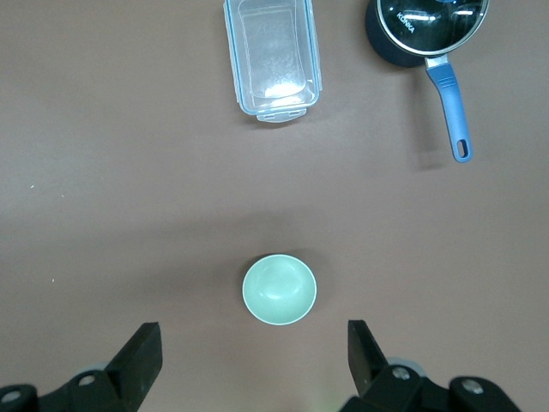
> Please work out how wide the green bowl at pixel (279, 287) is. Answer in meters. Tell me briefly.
Somewhere near 0.137 m.
